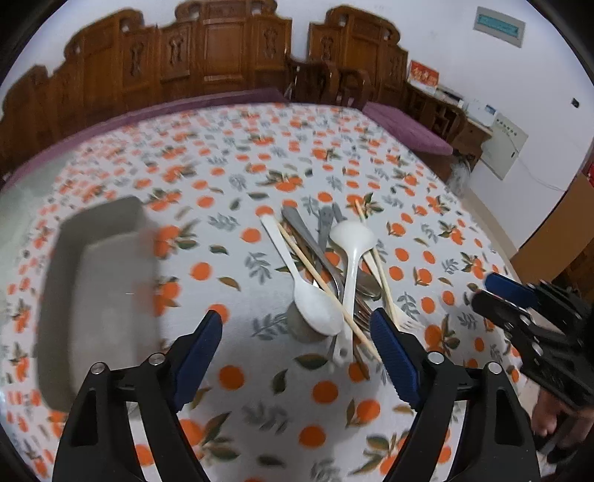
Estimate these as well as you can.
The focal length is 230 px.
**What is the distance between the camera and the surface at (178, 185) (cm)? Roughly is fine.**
Depth: 28 centimetres.

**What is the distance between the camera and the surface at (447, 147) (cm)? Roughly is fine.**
Depth: 86 centimetres.

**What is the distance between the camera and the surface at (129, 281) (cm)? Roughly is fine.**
Depth: 19 centimetres.

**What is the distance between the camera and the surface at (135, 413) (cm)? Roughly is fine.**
Depth: 10 centimetres.

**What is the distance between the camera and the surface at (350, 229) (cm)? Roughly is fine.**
Depth: 24 centimetres.

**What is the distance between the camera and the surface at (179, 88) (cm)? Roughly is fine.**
Depth: 81 centimetres.

